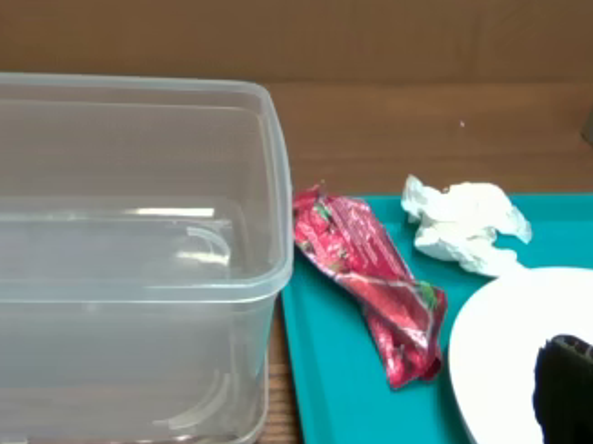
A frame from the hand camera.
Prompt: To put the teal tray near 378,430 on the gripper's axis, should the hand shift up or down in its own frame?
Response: Down

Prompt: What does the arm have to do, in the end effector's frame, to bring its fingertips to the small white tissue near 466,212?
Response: 0.136 m right; 0.132 m down; 0.254 m forward

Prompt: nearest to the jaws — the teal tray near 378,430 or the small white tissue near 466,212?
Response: The teal tray

